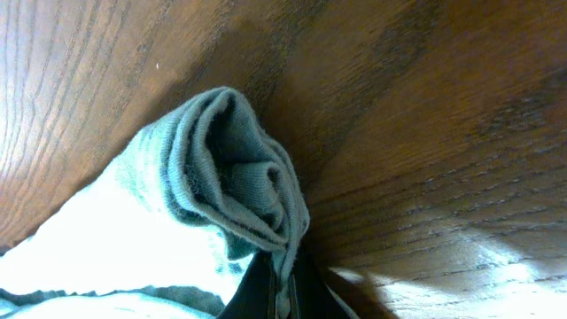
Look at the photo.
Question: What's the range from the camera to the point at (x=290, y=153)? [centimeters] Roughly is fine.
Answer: 8 centimeters

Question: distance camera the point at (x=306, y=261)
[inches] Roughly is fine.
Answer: 3 inches

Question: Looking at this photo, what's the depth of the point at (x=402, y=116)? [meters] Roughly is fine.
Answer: 0.06 meters

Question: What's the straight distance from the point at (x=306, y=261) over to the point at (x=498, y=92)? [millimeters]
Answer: 57 millimeters

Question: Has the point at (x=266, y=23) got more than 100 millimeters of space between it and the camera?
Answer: no

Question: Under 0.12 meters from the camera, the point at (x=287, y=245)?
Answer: yes

